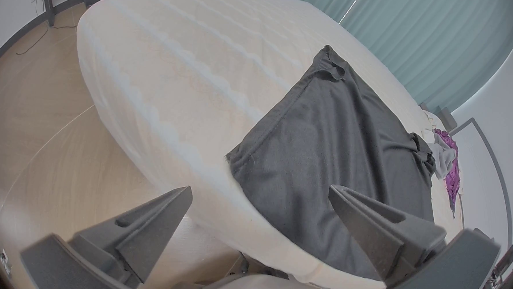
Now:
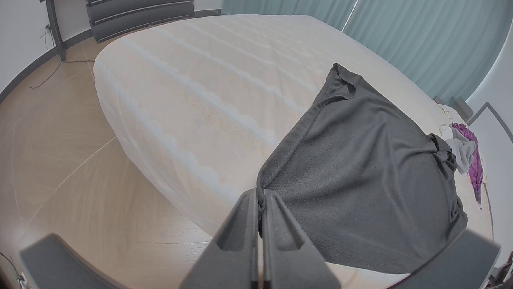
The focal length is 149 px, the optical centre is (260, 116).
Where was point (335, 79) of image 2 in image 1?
[323, 60]
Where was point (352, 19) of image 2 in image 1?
[351, 14]
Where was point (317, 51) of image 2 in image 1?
[308, 33]
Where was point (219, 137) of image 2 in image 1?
[186, 94]
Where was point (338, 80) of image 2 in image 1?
[326, 61]
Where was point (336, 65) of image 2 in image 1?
[327, 47]
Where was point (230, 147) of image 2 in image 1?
[196, 105]
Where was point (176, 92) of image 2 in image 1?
[151, 47]
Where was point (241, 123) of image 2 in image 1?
[213, 83]
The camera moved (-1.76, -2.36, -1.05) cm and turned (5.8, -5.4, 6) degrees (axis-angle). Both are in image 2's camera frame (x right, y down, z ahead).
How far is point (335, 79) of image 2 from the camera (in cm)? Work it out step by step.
Match in image 1: (323, 60)
Lens distortion: too large to triangulate
Estimated depth ~ 29.7 cm
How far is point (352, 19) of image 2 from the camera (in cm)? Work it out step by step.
Match in image 1: (351, 14)
Lens distortion: too large to triangulate
Estimated depth ~ 118.1 cm
